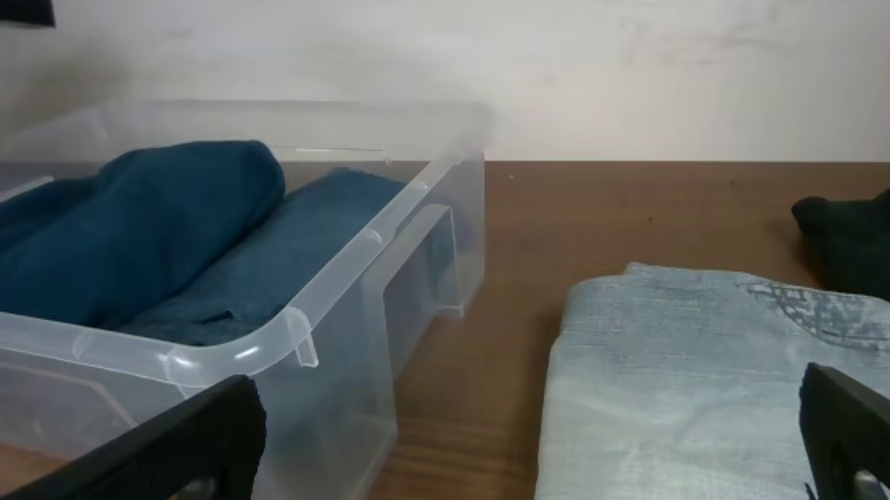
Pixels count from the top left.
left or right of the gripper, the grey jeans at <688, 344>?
Right
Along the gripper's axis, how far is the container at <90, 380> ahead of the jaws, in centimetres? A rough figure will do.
About 8cm
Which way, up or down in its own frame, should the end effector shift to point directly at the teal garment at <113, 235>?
Down
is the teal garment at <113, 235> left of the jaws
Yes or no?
Yes
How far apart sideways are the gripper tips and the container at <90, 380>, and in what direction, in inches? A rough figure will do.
6in to the left
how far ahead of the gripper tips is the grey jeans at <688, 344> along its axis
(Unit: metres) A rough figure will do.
About 0.15m
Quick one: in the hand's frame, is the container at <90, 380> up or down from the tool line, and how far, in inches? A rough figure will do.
3in down
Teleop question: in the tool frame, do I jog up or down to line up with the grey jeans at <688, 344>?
Down
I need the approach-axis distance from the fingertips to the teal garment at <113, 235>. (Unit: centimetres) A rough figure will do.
About 23cm
